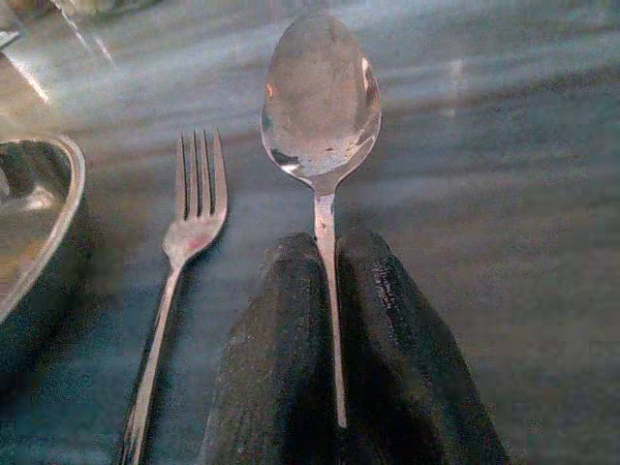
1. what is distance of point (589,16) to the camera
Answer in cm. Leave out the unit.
16.5
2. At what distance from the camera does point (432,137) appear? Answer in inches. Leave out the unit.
5.7
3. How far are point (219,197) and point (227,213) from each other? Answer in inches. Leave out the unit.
0.4
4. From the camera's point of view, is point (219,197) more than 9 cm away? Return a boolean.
true
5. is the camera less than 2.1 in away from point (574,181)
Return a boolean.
false
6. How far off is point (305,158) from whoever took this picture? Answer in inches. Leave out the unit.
5.1
